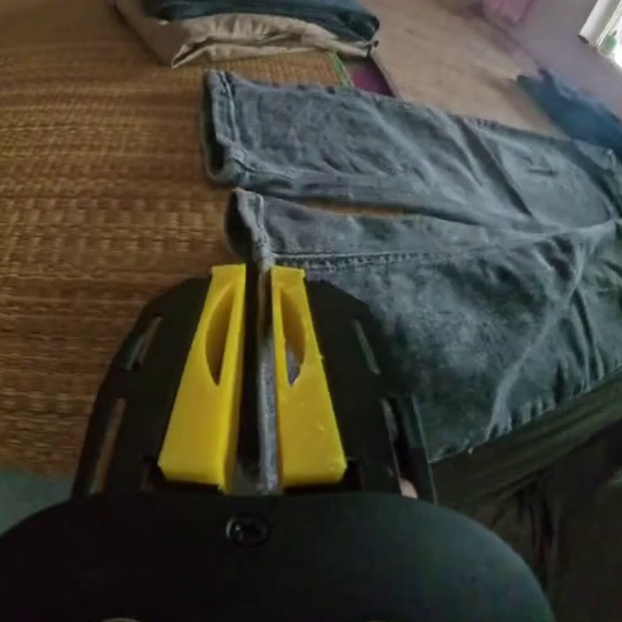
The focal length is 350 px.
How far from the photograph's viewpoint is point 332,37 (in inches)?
17.78

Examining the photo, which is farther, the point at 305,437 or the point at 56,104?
the point at 56,104

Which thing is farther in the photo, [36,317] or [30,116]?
[30,116]

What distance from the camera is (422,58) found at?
25.30 inches

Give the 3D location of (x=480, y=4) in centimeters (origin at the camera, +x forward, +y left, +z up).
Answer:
(164.2, -125.0, 198.2)

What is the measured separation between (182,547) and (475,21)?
2.29 metres

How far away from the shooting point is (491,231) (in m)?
0.36

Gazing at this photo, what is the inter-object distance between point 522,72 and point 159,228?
149.5 centimetres

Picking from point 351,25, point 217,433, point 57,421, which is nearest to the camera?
point 217,433

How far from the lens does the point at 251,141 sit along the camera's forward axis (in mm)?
291

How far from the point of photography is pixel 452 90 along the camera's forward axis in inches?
23.02

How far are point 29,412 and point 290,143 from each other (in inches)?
11.98

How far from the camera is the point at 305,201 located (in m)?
0.28

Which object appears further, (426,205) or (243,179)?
(426,205)

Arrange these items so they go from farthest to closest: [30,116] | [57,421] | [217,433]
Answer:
[30,116]
[57,421]
[217,433]

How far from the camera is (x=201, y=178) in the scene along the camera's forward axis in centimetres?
26.1

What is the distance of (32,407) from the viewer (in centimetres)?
15.1

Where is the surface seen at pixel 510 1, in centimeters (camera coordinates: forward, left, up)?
(141.6, -131.9, 179.2)

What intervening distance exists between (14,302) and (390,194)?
322mm

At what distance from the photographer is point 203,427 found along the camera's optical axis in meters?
0.07

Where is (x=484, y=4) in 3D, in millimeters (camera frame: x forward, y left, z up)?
(1569, -1224, 1900)

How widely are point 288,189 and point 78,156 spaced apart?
18.5 centimetres
